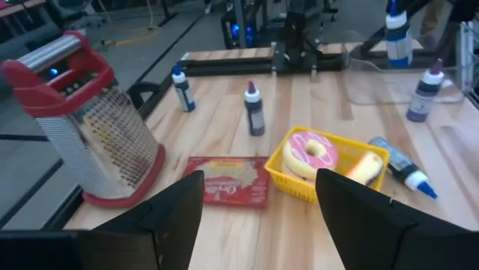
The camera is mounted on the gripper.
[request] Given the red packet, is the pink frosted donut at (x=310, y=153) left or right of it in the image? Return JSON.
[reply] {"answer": "right"}
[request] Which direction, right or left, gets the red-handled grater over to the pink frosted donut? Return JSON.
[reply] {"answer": "right"}
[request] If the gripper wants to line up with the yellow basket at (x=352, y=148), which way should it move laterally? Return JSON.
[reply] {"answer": "right"}
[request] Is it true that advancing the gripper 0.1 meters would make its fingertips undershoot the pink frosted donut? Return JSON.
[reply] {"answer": true}
